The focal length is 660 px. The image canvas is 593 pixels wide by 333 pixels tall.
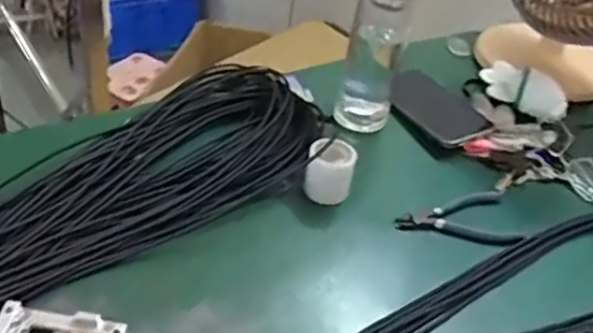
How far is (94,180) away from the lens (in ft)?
2.083

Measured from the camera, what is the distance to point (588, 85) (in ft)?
3.243

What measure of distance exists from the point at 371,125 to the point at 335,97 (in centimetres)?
5.6

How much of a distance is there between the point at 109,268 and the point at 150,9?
1.699 meters

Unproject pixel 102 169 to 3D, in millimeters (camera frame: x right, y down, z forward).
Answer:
(-193, 3, 645)

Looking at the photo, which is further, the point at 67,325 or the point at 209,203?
the point at 209,203

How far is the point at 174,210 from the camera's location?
63.6 cm

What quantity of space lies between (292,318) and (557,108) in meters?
0.498

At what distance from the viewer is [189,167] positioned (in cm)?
68.3

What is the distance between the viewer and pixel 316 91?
0.828 metres

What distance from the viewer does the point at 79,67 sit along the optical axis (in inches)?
49.64

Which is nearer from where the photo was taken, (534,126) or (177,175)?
(177,175)

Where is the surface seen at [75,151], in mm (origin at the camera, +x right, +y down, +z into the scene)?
(-223, -16, 654)

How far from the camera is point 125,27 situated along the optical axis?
214.5 cm

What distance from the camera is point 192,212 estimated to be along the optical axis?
63.9cm

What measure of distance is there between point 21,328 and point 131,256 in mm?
114

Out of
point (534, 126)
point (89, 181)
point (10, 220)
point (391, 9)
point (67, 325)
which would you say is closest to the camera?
point (67, 325)

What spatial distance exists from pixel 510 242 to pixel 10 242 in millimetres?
482

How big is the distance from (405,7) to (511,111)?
22.1cm

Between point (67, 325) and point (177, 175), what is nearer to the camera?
point (67, 325)

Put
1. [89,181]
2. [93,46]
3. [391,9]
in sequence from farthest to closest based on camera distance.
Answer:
1. [93,46]
2. [391,9]
3. [89,181]

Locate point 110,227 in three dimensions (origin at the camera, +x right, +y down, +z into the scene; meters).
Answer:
(-0.174, 0.057, 0.606)

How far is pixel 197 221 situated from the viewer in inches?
24.99
